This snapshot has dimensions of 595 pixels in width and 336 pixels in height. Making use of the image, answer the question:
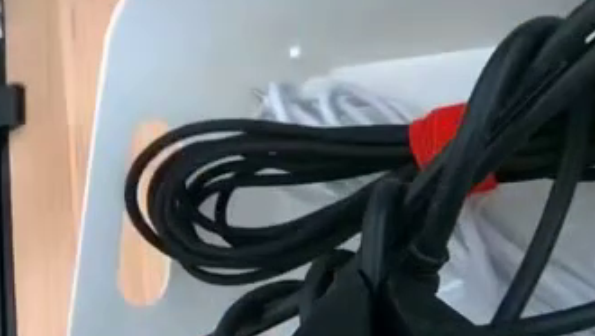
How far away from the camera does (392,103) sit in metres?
0.20

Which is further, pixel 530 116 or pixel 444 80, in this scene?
pixel 444 80

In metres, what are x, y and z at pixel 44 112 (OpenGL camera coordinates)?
(-0.142, 0.031, -0.335)

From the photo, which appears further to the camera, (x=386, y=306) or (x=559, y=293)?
(x=559, y=293)

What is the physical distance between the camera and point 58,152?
0.32m

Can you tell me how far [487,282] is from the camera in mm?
174

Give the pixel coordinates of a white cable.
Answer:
[345,120]

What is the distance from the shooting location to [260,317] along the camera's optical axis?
123 mm

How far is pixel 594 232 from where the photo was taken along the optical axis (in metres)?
0.16

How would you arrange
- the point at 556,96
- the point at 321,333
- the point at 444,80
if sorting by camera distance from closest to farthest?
the point at 321,333 < the point at 556,96 < the point at 444,80

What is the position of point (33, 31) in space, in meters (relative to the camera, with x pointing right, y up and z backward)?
(-0.157, 0.081, -0.356)

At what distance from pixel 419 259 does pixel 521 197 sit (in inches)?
3.30

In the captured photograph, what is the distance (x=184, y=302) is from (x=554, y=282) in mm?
136

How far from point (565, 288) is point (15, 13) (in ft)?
1.16

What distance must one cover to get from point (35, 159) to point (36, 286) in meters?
0.07

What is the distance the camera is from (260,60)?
0.737 feet

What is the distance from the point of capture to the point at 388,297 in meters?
0.09

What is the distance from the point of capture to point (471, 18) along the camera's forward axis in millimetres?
187
